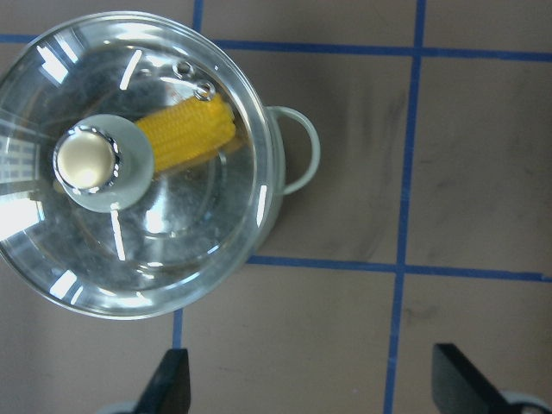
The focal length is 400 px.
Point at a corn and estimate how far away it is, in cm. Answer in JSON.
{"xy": [186, 131], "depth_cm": 34.9}
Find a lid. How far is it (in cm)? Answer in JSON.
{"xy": [117, 239], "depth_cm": 39.6}
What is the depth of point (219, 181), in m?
0.397
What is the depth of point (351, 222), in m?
0.437
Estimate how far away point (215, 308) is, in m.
0.448
